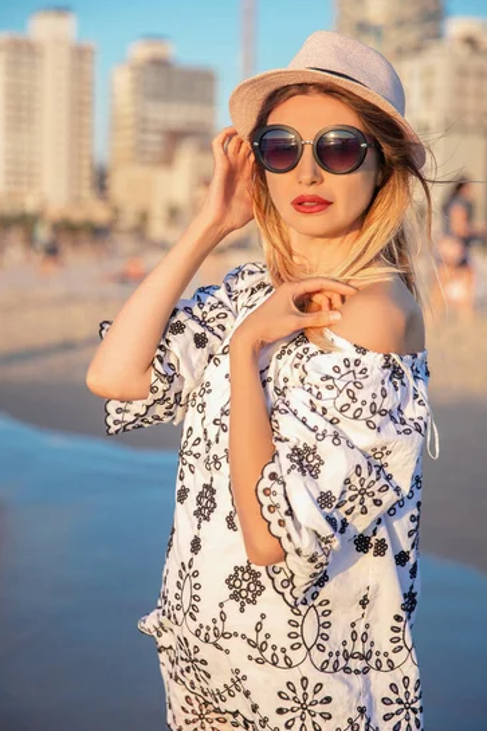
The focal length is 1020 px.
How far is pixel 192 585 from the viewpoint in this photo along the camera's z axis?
1682 mm

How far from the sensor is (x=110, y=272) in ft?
90.6

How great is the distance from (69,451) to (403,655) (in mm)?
4708

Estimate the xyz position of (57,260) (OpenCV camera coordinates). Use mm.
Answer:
(-4881, -2738, 26768)

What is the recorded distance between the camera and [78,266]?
33.5m

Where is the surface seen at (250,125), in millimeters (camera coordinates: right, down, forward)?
(12, -433, 1847)

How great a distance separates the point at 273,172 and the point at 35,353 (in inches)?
350

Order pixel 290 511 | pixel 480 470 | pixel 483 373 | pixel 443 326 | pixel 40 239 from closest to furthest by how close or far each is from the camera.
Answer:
pixel 290 511 → pixel 480 470 → pixel 483 373 → pixel 443 326 → pixel 40 239

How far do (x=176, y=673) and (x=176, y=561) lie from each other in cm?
22

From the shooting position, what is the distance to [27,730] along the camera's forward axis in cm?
291

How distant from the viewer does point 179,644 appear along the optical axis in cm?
175

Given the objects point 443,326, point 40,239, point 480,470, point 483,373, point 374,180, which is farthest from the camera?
point 40,239

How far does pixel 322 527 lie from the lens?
146cm

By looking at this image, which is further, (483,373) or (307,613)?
(483,373)

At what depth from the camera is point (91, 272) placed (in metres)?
28.4

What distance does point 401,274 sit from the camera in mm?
1756

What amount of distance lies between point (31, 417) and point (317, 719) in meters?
5.78

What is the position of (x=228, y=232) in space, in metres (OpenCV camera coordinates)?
(-0.03, -0.25, 1.92)

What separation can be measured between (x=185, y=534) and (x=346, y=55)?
0.83 m

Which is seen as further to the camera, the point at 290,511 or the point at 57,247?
the point at 57,247

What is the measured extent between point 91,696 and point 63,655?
298 mm

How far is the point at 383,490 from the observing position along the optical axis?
5.02 ft

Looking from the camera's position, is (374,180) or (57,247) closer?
(374,180)
